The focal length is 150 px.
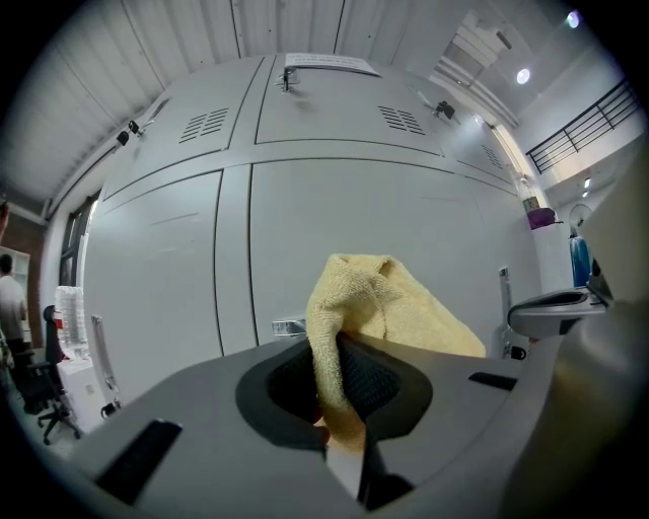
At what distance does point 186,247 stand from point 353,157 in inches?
7.23

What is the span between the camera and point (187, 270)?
10.4cm

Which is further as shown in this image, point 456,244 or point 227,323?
point 456,244

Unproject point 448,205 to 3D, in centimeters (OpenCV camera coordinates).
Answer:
(14.7, -6.5, 15.1)

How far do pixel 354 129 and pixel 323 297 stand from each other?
19.6cm

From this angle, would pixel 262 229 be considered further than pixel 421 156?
No

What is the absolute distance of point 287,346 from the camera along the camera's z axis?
81mm

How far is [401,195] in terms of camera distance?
0.466ft

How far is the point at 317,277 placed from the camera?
0.118 m

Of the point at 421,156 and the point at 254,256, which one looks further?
the point at 421,156

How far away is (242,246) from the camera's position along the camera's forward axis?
0.114 meters

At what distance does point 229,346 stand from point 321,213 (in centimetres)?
13.2

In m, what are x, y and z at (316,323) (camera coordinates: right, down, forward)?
(-0.006, 0.038, 0.087)

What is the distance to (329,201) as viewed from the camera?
13.0 cm

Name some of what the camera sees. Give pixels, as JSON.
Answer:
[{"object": "yellow cloth", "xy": [379, 309]}]

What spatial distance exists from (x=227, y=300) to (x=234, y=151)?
15.0 cm

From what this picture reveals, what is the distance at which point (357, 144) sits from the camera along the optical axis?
0.148m

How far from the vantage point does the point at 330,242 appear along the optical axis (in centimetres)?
12.3
